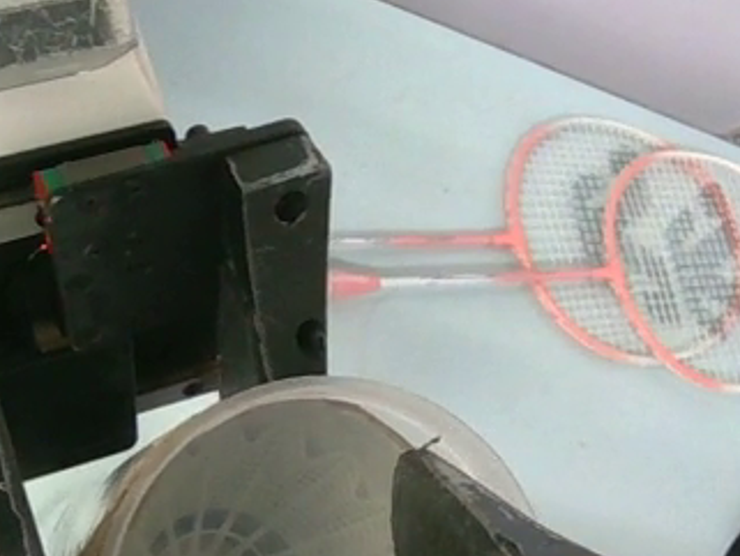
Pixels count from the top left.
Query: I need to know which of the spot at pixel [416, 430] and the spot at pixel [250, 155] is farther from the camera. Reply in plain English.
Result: The spot at pixel [250, 155] is the more distant one.
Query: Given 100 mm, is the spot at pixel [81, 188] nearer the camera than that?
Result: Nope
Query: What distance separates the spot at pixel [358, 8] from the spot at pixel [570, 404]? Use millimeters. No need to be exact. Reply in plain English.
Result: It's about 325 mm.
